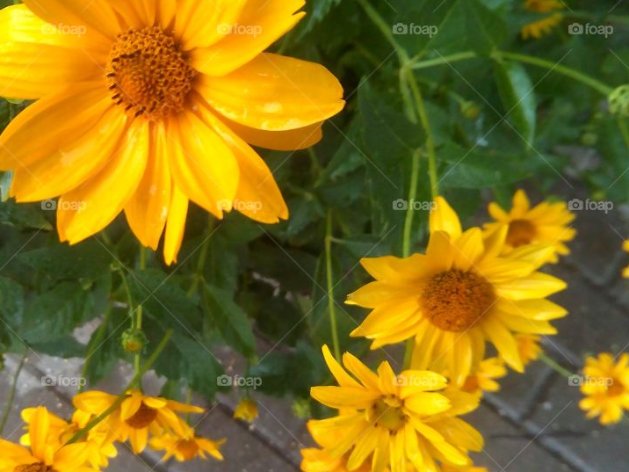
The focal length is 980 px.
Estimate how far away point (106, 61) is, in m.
0.225
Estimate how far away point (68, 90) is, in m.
0.221
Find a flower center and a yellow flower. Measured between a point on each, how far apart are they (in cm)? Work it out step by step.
Flower center: pixel (148, 73), depth: about 22.2 cm
Yellow flower: pixel (148, 68), depth: about 22.3 cm
Gap in the image plane: about 0.1 cm
Depth gap = 22.3 - 22.2 = 0.1 cm
Distance = sqrt(gap in the image plane^2 + depth gap^2) = sqrt(0.1^2 + 0.1^2) = 0.1 cm
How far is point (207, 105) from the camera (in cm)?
22.9
